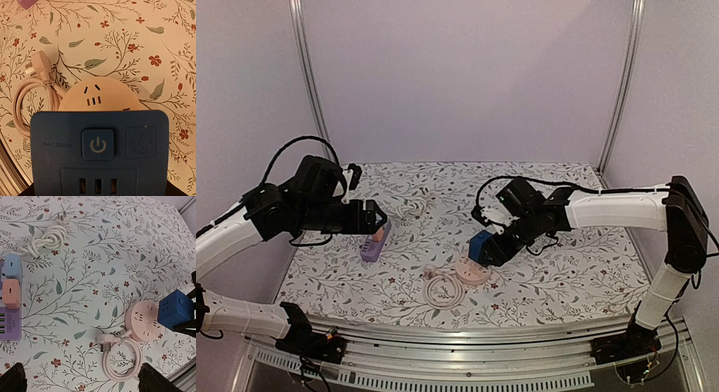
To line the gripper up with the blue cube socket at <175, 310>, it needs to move 7 inches to the right.
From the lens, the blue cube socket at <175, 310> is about 10 inches away.
